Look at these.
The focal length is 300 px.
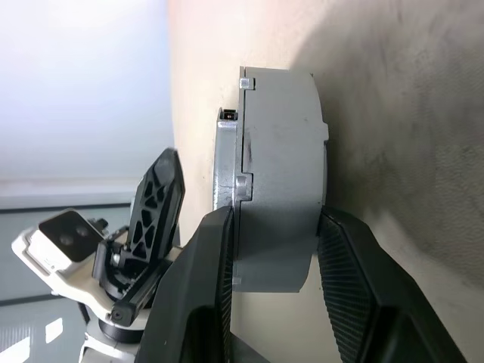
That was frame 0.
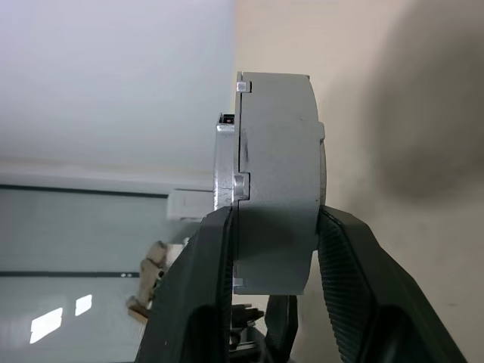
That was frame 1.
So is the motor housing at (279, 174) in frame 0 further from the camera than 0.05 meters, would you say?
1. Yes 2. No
1. Yes
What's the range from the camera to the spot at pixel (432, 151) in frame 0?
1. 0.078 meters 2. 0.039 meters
1. 0.078 meters
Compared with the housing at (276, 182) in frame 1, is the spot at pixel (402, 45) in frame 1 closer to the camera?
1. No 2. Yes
1. No
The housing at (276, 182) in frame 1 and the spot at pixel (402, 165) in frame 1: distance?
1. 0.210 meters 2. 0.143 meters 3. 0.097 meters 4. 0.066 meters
3. 0.097 meters
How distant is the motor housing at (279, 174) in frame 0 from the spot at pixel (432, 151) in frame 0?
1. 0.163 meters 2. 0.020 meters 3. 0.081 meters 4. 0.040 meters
4. 0.040 meters
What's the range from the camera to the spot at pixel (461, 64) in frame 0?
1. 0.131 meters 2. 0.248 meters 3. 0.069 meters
3. 0.069 meters
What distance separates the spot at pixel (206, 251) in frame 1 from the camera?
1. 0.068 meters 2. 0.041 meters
1. 0.068 meters
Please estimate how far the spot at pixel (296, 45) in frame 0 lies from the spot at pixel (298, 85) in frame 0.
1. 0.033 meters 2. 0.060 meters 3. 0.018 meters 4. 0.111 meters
2. 0.060 meters
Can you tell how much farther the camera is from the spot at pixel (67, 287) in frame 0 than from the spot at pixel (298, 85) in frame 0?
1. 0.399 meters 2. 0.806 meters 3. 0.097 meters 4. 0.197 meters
3. 0.097 meters
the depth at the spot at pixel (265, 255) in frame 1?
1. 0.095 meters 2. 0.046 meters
1. 0.095 meters
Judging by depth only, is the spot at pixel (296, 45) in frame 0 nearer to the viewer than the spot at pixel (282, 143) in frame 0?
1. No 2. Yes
1. No
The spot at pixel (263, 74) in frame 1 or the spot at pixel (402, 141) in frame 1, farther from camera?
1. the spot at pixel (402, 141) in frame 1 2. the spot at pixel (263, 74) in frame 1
1. the spot at pixel (402, 141) in frame 1
